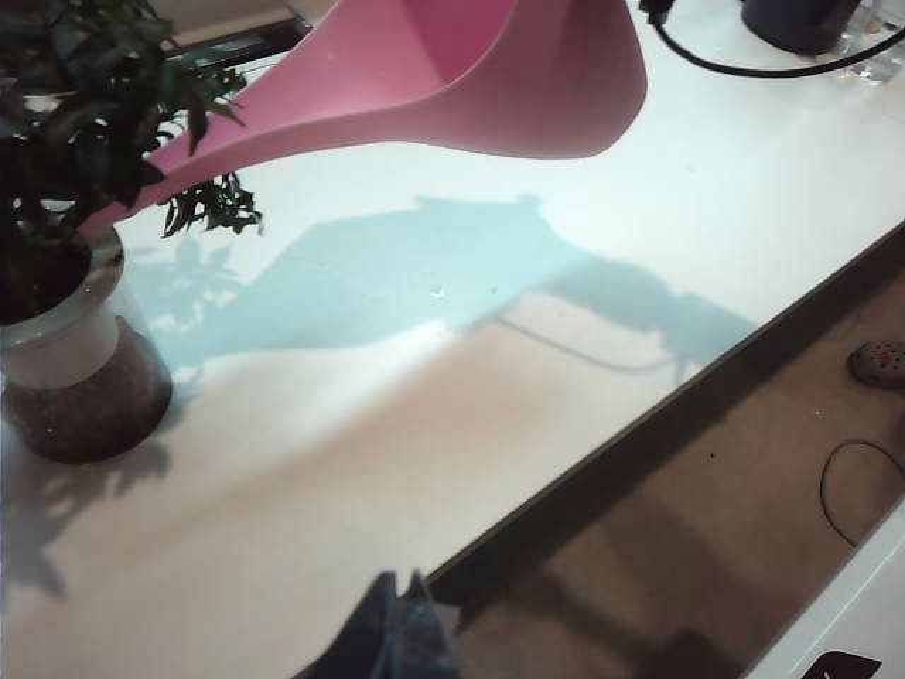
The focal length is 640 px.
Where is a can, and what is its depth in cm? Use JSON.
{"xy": [468, 85], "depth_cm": 32.3}
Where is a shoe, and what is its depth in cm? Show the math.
Location: (880, 364)
Edge pixels: (875, 341), (875, 386)
Apparent size = 386 - 341 = 45 px
Actual size: about 10.6 cm
Distance from the camera = focal length * actual size / apparent size = 640 * 10.6 / 45 = 150.8 cm
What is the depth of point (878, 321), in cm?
158.7
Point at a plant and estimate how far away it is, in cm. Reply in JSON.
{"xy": [71, 129], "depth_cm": 21.4}
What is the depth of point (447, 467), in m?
0.45
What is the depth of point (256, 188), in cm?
59.5
